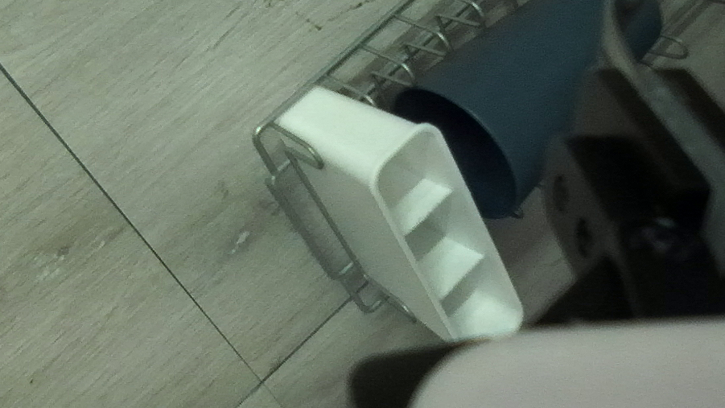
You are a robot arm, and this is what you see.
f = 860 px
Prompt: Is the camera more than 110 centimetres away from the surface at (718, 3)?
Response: no

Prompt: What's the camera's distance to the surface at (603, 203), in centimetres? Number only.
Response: 13.3

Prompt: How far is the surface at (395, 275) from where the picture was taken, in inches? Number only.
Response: 18.6

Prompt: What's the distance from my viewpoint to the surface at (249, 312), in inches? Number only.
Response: 20.2

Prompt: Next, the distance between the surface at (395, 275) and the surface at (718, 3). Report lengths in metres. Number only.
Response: 0.368

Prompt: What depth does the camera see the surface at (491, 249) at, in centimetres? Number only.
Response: 45.9

